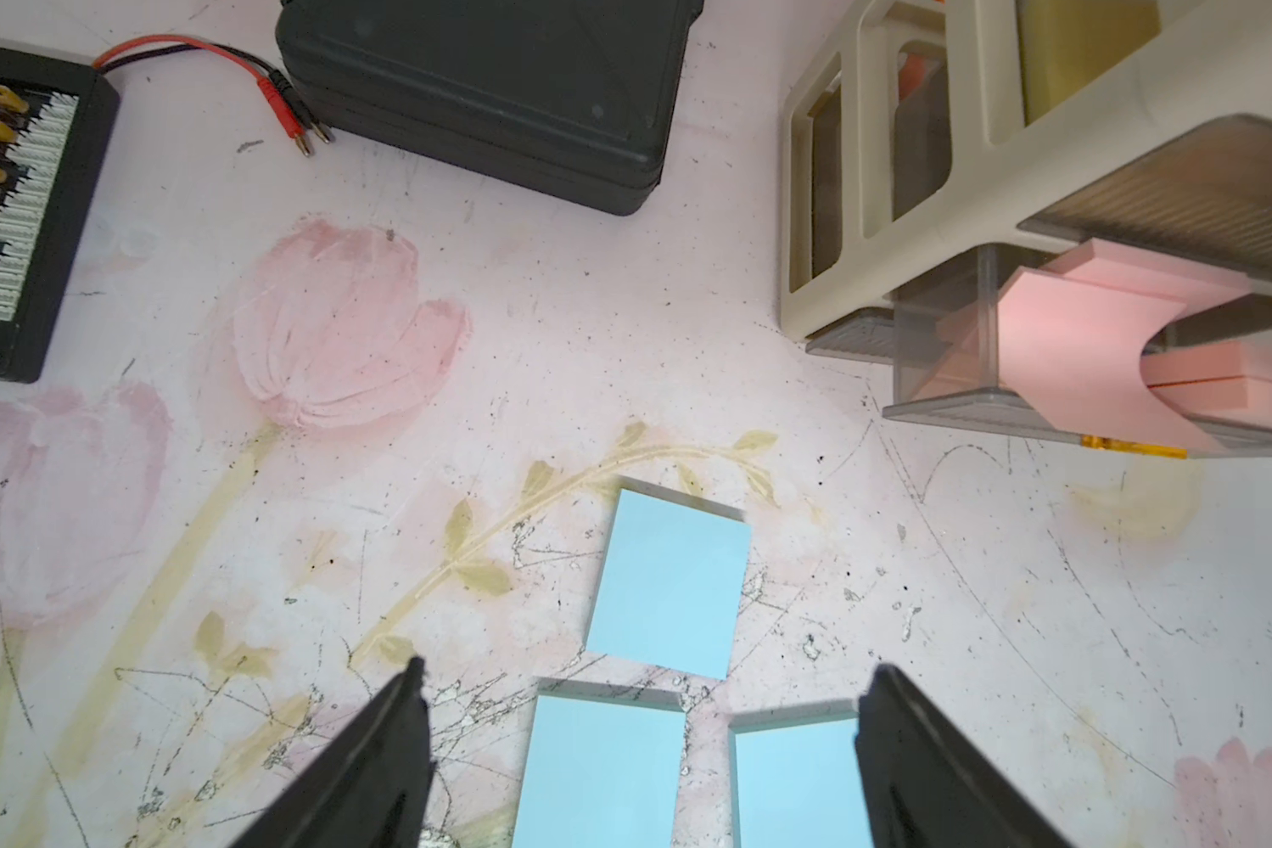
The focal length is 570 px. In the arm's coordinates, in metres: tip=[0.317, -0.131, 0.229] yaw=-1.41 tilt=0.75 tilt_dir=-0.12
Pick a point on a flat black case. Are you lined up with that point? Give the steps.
Flat black case: at (495, 33)
Where the gripper would land if lowered vertically: (543, 586)
Offset right in the picture ≈ -0.039 m
Offset up in the picture ≈ 0.243 m
Picture right, in the arm's axes = (cos(yaw), sin(yaw)) = (cos(-1.41), sin(-1.41)) = (0.160, -0.987)
Picture up, in the arm's axes = (-sin(yaw), cos(yaw)) = (0.987, 0.160)
Move = offset right × picture right + offset up × picture up = -0.039 × (0.160, -0.987) + 0.243 × (0.987, 0.160) = (0.234, 0.077) m
New position = tip + move = (0.317, -0.131) + (0.234, 0.077) = (0.551, -0.054) m
Length of the move = √(0.234² + 0.077²) = 0.246 m
Lined up (within 0.02 m)? 0.246 ≥ 0.02, so no
